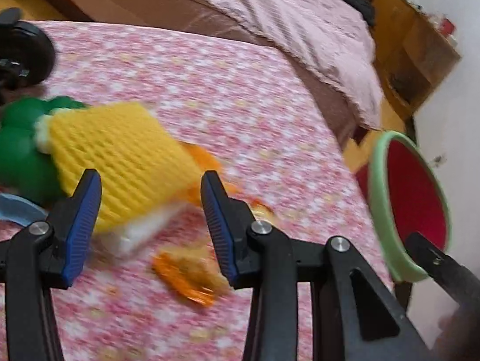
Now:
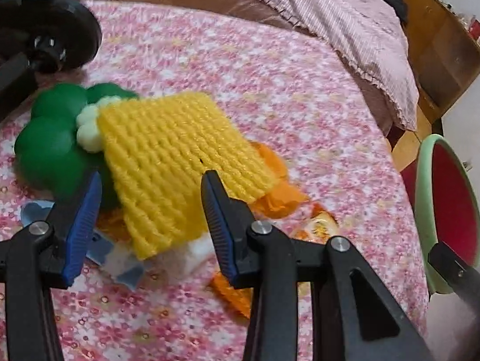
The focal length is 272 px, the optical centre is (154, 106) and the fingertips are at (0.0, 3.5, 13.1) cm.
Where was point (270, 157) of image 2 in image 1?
[204, 157]
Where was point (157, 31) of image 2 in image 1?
[110, 48]
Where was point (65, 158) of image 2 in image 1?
[26, 160]
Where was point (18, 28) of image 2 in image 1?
out of view
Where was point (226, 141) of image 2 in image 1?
[157, 143]
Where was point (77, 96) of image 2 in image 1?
[36, 108]
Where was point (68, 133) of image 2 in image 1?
[28, 139]
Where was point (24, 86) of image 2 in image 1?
out of view
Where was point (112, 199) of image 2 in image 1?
[56, 190]
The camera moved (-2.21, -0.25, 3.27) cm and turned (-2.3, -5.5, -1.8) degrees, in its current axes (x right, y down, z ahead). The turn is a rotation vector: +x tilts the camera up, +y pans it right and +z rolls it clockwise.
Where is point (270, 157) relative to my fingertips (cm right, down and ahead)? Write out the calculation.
Same point in image 1: (204, 157)
Lens distortion: too large to triangulate
Depth by eye: about 17.4 cm
Right of the camera: about 8.1 cm
Down from the camera: about 3.5 cm
Offset = (right, down, depth) - fingertips = (8.1, 3.5, 17.4) - (0.0, 3.5, 13.1) = (8.1, 0.0, 4.3) cm
Between the fingers? no
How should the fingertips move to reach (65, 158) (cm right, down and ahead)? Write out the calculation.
Same point in image 1: (26, 160)
Lens distortion: too large to triangulate
Depth by eye: about 14.9 cm
Right of the camera: about -5.1 cm
Down from the camera: about 3.0 cm
Offset = (right, down, depth) - fingertips = (-5.1, 3.0, 14.9) - (0.0, 3.5, 13.1) = (-5.1, -0.5, 1.8) cm
Between the fingers? no
